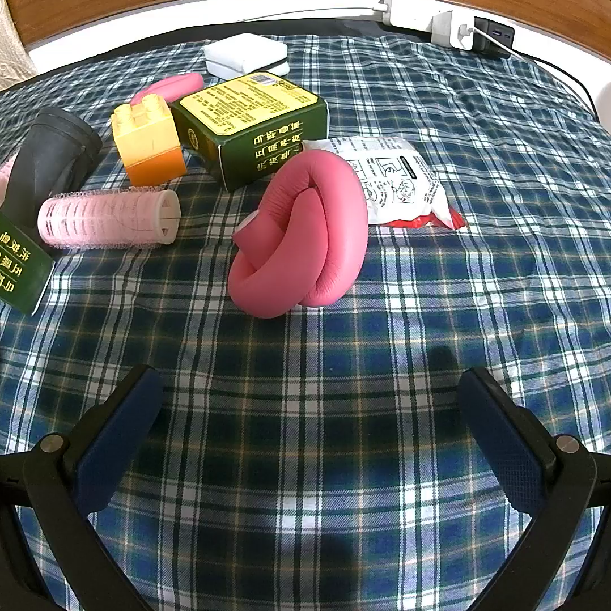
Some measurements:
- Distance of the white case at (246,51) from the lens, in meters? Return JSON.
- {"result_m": 0.229}
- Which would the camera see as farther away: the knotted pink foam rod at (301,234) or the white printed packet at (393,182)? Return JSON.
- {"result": "white printed packet"}
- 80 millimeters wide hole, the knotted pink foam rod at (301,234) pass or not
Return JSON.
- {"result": true}
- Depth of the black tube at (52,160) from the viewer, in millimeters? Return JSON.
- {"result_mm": 143}
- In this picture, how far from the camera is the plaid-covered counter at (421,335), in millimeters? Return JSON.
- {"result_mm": 123}
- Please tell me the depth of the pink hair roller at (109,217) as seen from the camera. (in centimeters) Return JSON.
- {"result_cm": 12.9}
